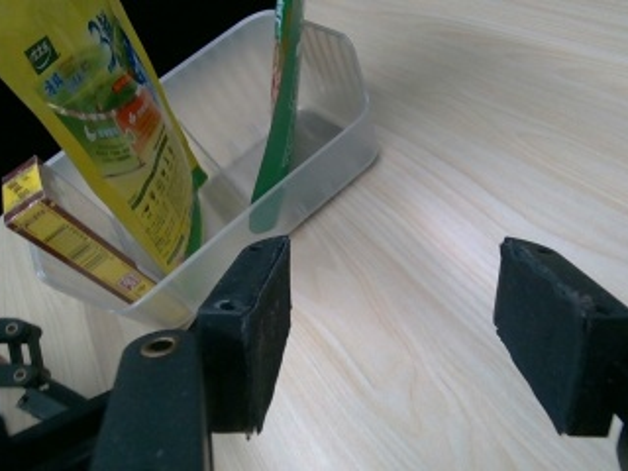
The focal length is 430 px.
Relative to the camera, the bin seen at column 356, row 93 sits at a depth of 31.5 centimetres.
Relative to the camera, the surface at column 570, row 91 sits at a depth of 29.3 centimetres.
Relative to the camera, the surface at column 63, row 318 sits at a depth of 37.2 centimetres.
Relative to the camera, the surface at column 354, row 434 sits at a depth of 22.1 centimetres.
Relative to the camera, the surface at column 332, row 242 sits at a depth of 30.2 centimetres.
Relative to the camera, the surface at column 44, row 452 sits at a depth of 6.4 centimetres.
